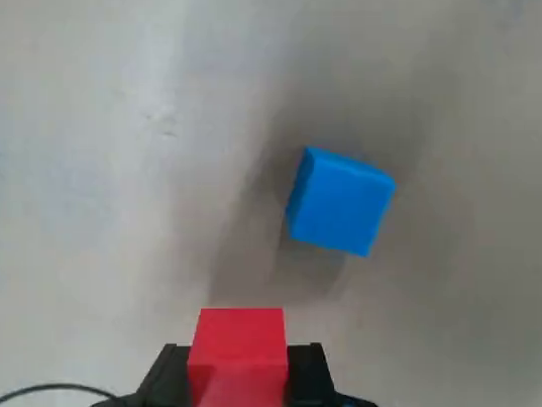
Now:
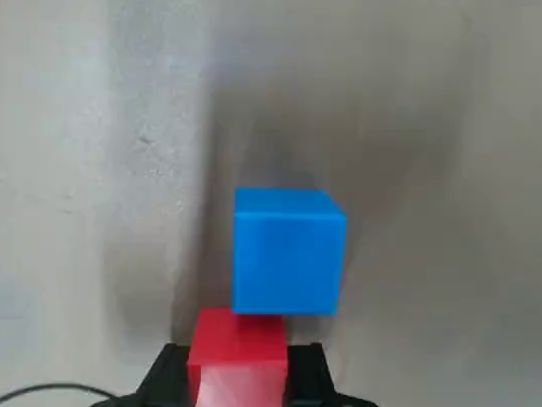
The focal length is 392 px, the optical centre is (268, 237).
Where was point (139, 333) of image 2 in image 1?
[193, 246]
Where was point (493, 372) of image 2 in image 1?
[460, 346]
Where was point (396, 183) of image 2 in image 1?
[428, 173]
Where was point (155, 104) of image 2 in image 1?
[263, 63]
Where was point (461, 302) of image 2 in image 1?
[452, 282]
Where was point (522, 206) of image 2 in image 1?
[517, 216]
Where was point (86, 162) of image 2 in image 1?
[195, 95]
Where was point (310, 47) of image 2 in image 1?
[393, 50]
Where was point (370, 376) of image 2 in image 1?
[365, 326]
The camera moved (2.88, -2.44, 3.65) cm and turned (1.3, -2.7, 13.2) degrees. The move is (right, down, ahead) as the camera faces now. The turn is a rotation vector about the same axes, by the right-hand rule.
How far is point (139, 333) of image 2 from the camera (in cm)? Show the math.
Match in image 1: (193, 246)
Lens distortion: small
With the camera's turn undone = (193, 246) rotated by (-1.3, 2.7, -13.2) degrees = (217, 269)
Disparity in x = 217 - 139 = 78 px
Pixels from centre = 217 - 268 = -51 px
Depth = (focal length * move right - pixels from centre * move ahead) / disparity = (392 * 2.88 - (-51) * 3.65) / 78 = (1128.96 - (-186.15)) / 78 = 1315.11 / 78 = 16.9 cm
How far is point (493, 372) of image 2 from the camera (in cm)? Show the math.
Match in image 1: (460, 346)
Lens distortion: small
With the camera's turn undone = (460, 346) rotated by (-1.3, 2.7, -13.2) degrees = (506, 308)
Disparity in y = 308 - 372 = -64 px
Pixels from centre = 308 - 237 = 71 px
Depth = (focal length * move down - pixels from centre * move ahead) / disparity = (392 * (-2.44) - 71 * 3.65) / (-64) = (-956.48 - 259.15) / (-64) = -1215.63 / (-64) = 19.0 cm
